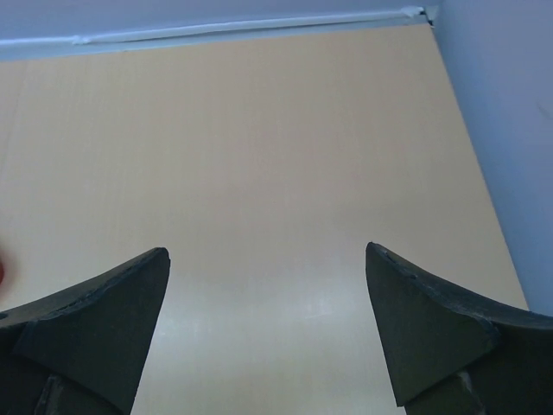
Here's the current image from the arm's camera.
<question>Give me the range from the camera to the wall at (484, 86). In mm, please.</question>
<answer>The depth is 412 mm.</answer>
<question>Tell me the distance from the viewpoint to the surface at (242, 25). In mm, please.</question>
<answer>Around 512 mm.</answer>
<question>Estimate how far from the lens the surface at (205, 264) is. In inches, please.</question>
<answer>14.7 in or so.</answer>
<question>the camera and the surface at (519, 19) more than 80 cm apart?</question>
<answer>No.</answer>
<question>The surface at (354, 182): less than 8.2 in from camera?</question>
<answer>No.</answer>
